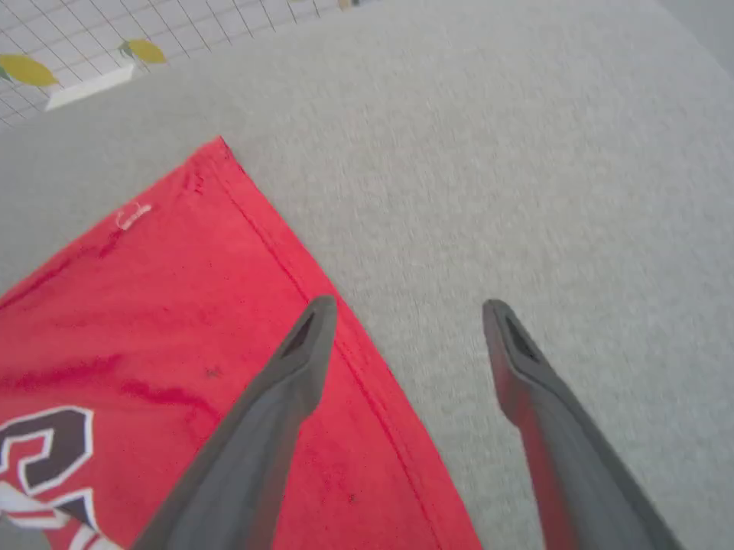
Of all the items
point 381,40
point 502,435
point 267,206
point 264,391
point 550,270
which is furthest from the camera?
point 381,40

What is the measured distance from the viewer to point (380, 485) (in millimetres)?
164

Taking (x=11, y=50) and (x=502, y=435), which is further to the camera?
(x=11, y=50)

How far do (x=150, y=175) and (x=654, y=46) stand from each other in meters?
0.38

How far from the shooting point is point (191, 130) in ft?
0.99

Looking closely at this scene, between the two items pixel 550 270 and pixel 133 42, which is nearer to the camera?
pixel 550 270

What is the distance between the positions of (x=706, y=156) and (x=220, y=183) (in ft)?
0.99

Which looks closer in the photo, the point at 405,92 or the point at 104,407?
the point at 104,407

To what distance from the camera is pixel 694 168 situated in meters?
0.20

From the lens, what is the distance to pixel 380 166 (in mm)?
240

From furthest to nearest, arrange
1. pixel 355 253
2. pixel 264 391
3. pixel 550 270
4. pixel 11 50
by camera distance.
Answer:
1. pixel 11 50
2. pixel 355 253
3. pixel 550 270
4. pixel 264 391

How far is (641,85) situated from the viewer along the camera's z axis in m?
0.23

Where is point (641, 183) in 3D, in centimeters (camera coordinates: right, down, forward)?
(15.6, -5.2, 20.1)

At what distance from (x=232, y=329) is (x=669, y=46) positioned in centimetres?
34.7

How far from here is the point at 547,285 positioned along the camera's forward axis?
0.611 ft

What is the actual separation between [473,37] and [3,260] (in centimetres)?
38.7

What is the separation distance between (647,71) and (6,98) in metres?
1.20

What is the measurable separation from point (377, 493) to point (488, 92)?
0.813 ft

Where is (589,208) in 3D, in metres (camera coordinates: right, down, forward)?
(0.123, -0.036, 0.199)

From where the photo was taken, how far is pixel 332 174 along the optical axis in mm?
245

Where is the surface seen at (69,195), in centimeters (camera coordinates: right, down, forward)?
(-22.7, -6.0, 30.1)

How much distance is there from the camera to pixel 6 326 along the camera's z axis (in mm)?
247

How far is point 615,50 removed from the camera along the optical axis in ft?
0.82
